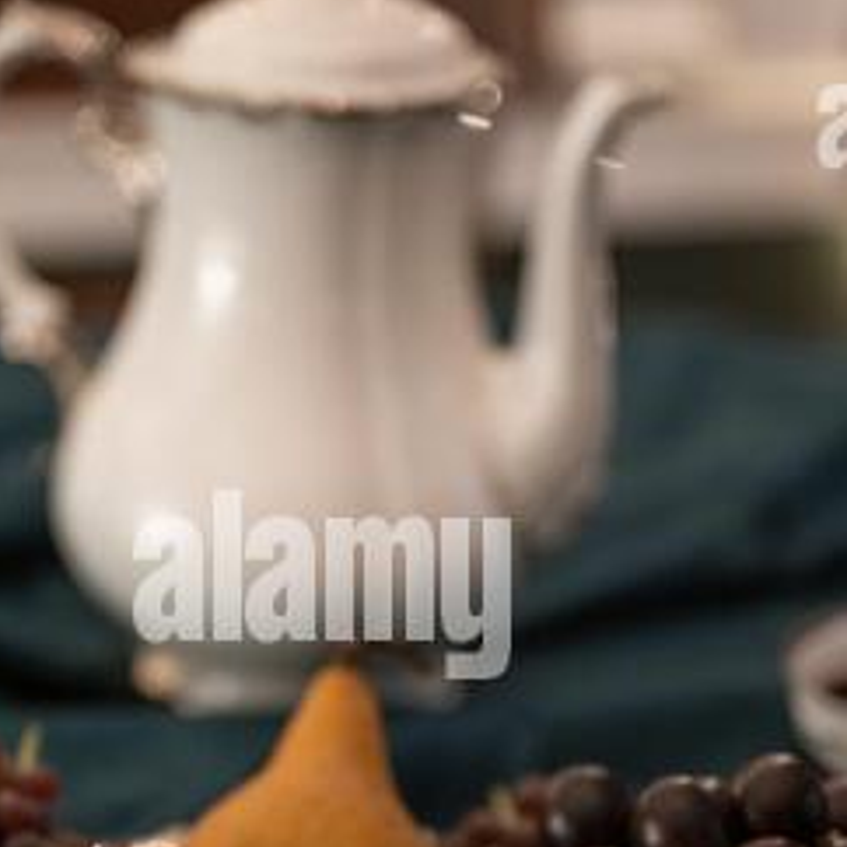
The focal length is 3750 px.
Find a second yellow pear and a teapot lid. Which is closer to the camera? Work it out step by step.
Second yellow pear: pixel (334, 817), depth ≈ 89.4 cm
Teapot lid: pixel (320, 26), depth ≈ 109.7 cm
Compare the depths: 89.4 < 109.7
Answer: second yellow pear
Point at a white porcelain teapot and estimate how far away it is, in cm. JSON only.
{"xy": [299, 274], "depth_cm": 111.4}
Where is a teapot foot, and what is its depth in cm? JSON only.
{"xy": [278, 680], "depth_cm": 113.0}
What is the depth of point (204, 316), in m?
1.125
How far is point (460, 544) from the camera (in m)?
1.113
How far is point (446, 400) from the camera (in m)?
1.125
